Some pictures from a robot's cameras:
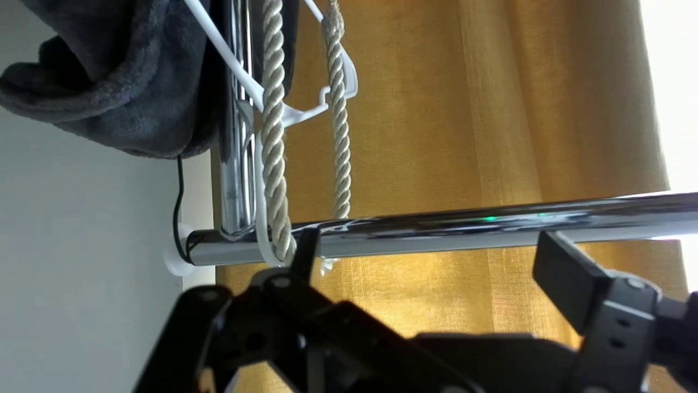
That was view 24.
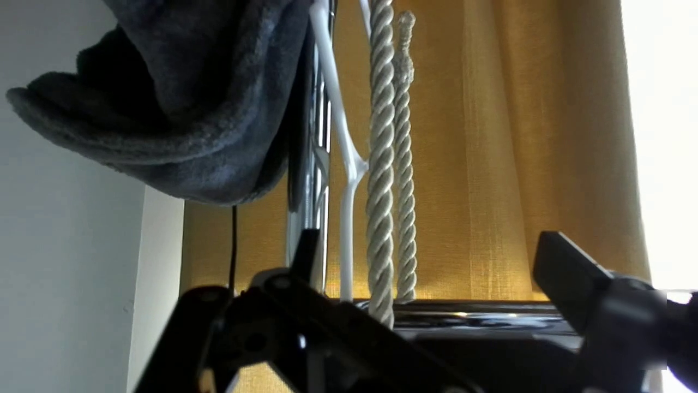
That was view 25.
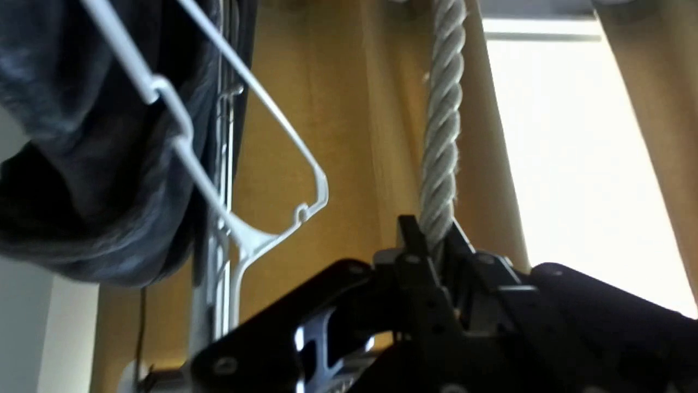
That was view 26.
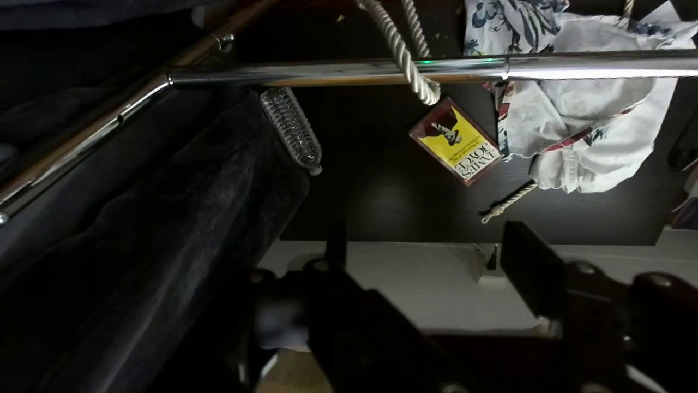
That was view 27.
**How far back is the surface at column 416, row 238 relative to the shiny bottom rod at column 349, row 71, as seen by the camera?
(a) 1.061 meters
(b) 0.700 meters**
(b) 0.700 meters

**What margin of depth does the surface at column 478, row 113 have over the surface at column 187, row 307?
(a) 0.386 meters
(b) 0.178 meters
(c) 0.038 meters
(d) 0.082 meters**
(a) 0.386 meters

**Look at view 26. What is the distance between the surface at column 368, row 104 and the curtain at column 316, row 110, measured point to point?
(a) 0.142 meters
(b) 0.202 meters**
(a) 0.142 meters

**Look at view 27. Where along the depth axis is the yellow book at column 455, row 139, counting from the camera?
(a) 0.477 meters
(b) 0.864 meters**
(b) 0.864 meters

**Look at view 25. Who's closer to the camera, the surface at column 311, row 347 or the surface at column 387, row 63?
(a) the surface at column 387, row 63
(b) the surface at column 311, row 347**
(b) the surface at column 311, row 347

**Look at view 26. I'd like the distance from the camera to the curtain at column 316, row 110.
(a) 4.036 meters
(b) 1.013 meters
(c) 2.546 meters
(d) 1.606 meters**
(b) 1.013 meters

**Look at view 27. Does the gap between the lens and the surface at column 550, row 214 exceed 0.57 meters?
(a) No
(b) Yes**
(b) Yes

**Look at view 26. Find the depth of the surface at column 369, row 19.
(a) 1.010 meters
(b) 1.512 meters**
(a) 1.010 meters

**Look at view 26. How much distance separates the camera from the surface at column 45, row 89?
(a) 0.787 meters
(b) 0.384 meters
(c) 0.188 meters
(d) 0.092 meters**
(c) 0.188 meters

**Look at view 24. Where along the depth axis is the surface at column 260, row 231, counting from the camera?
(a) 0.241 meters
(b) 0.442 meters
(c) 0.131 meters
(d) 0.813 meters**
(a) 0.241 meters

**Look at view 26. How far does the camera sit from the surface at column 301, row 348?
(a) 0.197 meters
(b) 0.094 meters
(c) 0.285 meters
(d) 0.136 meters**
(b) 0.094 meters

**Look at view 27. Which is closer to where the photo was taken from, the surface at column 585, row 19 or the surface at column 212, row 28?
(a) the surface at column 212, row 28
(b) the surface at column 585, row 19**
(a) the surface at column 212, row 28

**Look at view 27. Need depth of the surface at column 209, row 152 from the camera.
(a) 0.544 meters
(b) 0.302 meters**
(a) 0.544 meters

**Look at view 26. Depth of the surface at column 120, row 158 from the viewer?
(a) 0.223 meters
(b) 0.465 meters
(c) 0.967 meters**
(a) 0.223 meters

